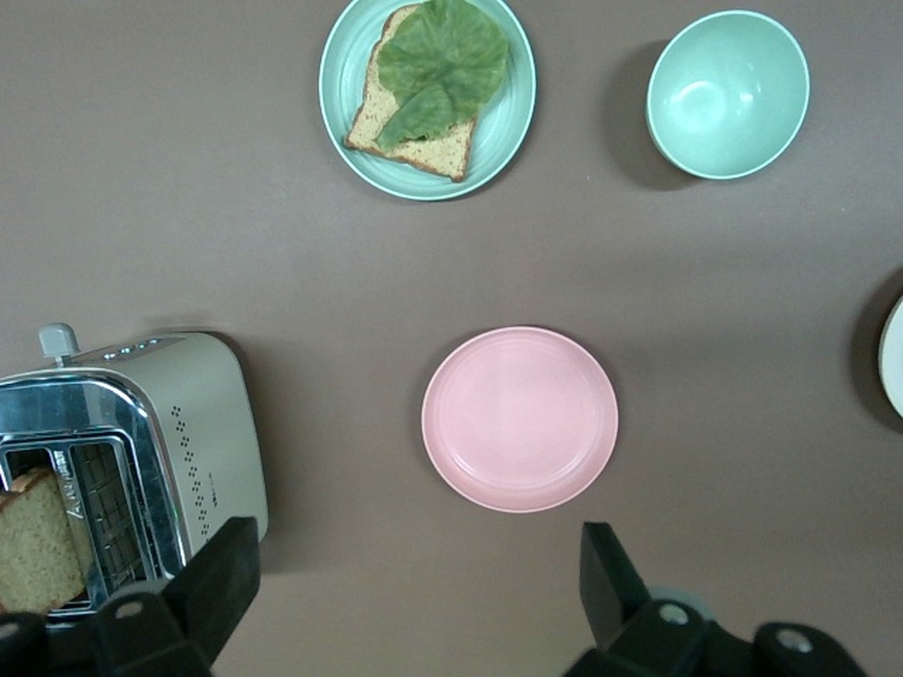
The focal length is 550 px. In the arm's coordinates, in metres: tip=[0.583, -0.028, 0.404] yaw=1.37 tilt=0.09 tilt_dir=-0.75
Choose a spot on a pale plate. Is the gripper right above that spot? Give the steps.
Pale plate: pixel (502, 126)
Spot straight below the gripper: (463, 343)
Error right in the image ~ 0.040 m
Error up in the image ~ 0.207 m
Image right, in the arm's axes = (cos(yaw), sin(yaw)) = (cos(1.37), sin(1.37)) = (0.199, 0.980)
Image up, in the arm's axes = (-sin(yaw), cos(yaw)) = (-0.980, 0.199)
Move = error right * image right + error up * image up = 0.040 * (0.199, 0.980) + 0.207 * (-0.980, 0.199) = (-0.195, 0.080) m
New position = tip + move = (0.583, -0.028) + (-0.195, 0.080) = (0.388, 0.052) m
Distance to move = sqrt((-0.195)**2 + 0.080**2) = 0.211 m
Lined up (within 0.02 m)? 0.211 >= 0.02, so no
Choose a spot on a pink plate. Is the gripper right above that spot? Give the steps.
Pink plate: pixel (518, 422)
Spot straight below the gripper: (463, 343)
Error right in the image ~ 0.057 m
Error up in the image ~ -0.087 m
Image right, in the arm's axes = (cos(yaw), sin(yaw)) = (cos(1.37), sin(1.37)) = (0.199, 0.980)
Image up, in the arm's axes = (-sin(yaw), cos(yaw)) = (-0.980, 0.199)
Move = error right * image right + error up * image up = 0.057 * (0.199, 0.980) + (-0.087) * (-0.980, 0.199) = (0.097, 0.039) m
New position = tip + move = (0.583, -0.028) + (0.097, 0.039) = (0.680, 0.011) m
Distance to move = sqrt(0.097**2 + 0.039**2) = 0.105 m
Lined up (within 0.02 m)? 0.105 >= 0.02, so no
